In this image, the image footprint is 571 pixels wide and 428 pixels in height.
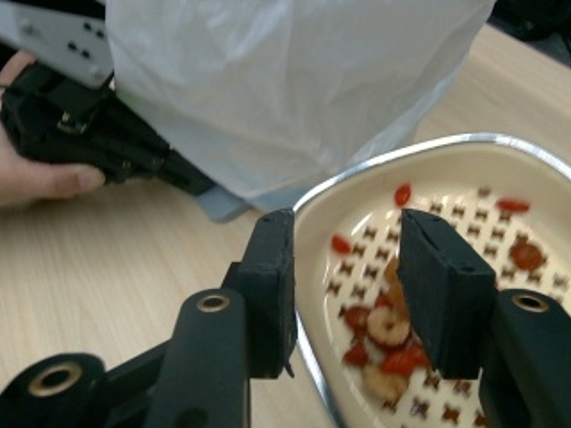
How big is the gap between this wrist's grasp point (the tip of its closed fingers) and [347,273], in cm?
6.9

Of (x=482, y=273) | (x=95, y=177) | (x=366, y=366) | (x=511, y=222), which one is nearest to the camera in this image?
(x=482, y=273)

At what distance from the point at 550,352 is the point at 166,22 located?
0.171m

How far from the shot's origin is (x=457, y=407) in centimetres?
12.9

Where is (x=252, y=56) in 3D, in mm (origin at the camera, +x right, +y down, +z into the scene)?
(-13, -65, 160)

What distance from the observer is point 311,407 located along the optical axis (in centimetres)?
23.6

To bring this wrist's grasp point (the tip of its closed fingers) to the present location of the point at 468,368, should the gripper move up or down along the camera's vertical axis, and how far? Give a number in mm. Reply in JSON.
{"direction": "down", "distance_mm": 24}

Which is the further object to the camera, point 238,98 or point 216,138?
point 216,138

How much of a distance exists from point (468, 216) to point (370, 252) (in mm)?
54

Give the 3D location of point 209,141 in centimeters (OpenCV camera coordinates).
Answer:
(-4.8, -4.6, 25.2)

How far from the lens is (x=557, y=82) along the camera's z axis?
39.5 centimetres

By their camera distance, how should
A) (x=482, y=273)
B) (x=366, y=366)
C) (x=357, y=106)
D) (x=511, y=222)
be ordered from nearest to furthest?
1. (x=482, y=273)
2. (x=366, y=366)
3. (x=511, y=222)
4. (x=357, y=106)

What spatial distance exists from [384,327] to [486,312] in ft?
0.283

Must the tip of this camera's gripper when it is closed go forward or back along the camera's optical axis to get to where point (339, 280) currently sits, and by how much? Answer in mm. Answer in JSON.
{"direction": "forward", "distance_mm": 63}

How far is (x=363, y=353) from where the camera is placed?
0.152 meters

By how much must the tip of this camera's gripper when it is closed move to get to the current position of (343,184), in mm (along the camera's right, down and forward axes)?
(11, -21, 73)

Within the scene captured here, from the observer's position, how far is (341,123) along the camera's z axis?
0.699 feet

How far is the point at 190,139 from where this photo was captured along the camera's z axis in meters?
0.260

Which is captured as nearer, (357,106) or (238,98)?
(238,98)

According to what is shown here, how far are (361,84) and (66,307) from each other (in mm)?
255

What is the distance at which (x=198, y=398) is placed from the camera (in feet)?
0.160

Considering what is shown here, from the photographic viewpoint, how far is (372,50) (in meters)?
0.169

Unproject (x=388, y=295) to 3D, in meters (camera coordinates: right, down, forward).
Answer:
(0.044, 0.035, 0.163)

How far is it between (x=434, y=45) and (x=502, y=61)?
0.309 meters

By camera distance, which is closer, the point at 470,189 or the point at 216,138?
the point at 470,189

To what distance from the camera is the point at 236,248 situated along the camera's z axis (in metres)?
0.306

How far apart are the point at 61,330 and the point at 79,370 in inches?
10.21
